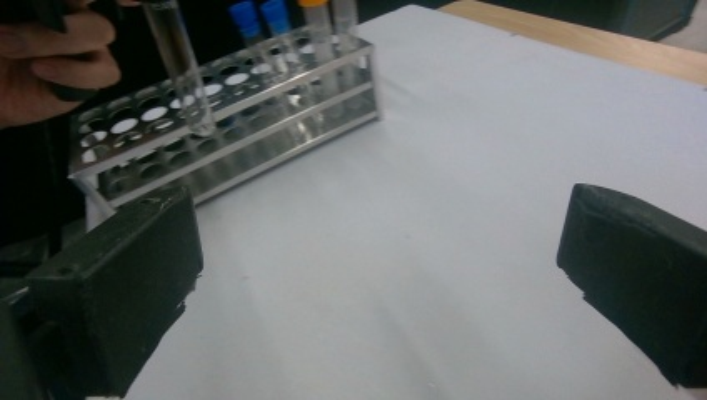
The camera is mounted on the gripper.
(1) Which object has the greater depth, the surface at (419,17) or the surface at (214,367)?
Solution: surface at (419,17)
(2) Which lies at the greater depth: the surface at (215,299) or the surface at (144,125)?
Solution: surface at (144,125)
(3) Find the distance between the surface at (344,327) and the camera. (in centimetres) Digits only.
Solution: 20.7
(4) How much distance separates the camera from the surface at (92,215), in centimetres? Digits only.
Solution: 32.2
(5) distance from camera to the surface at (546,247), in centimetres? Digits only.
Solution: 22.1
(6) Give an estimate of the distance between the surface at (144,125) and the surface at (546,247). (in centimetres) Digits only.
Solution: 29.2
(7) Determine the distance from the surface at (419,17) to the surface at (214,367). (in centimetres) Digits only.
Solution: 50.9
